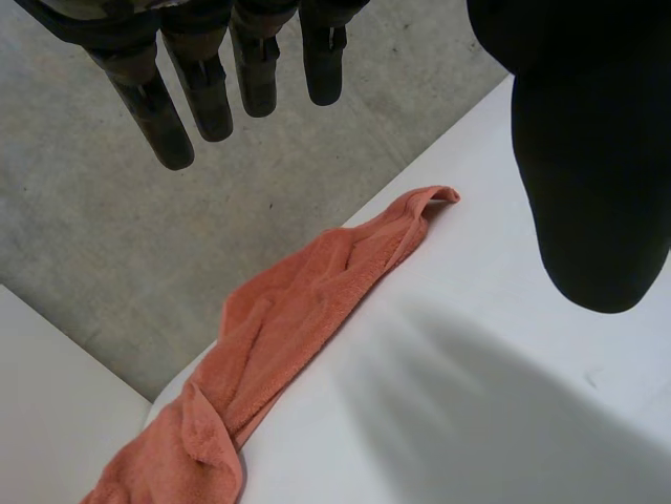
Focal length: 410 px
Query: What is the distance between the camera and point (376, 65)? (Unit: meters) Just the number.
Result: 0.642
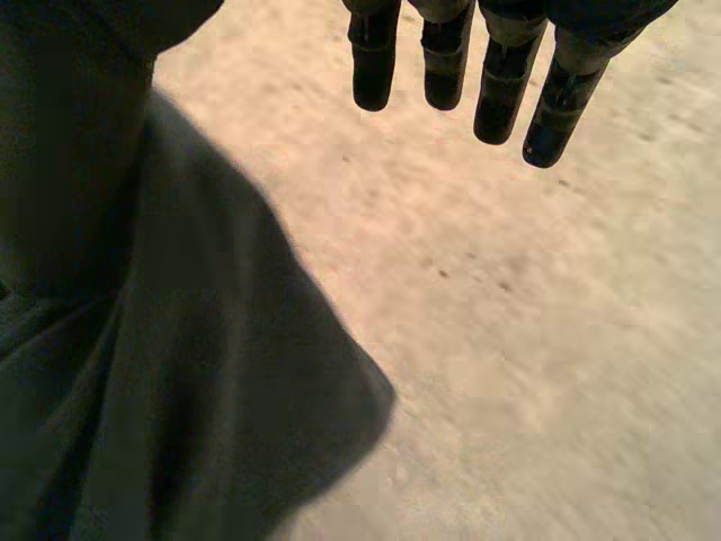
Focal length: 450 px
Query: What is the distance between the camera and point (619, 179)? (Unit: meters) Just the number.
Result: 0.520
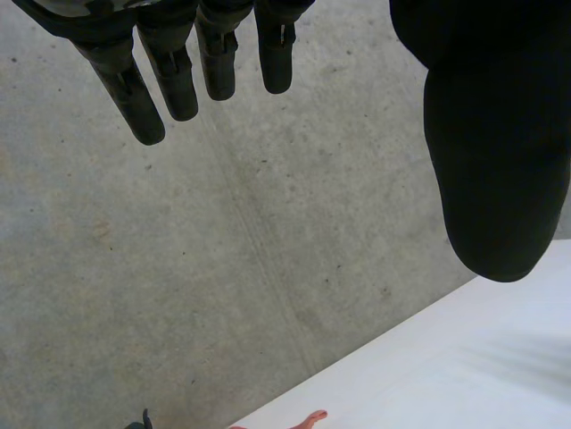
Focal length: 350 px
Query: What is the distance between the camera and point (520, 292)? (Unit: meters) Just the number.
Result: 0.642
